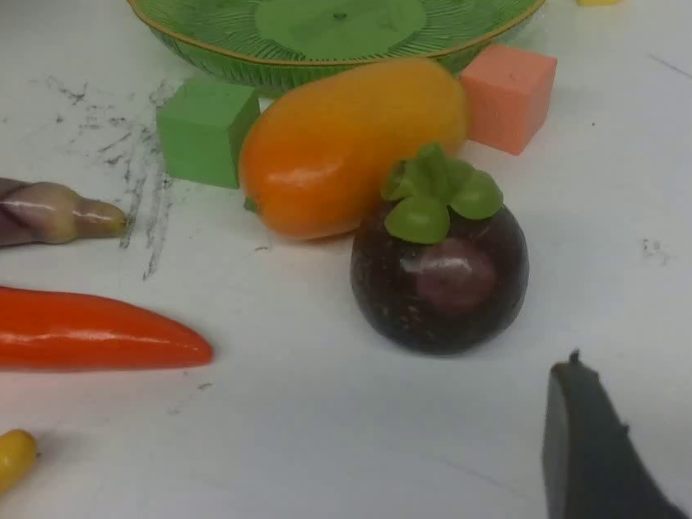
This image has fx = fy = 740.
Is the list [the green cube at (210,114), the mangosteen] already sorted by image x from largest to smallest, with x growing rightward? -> No
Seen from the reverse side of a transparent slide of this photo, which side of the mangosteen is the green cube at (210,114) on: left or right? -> Right
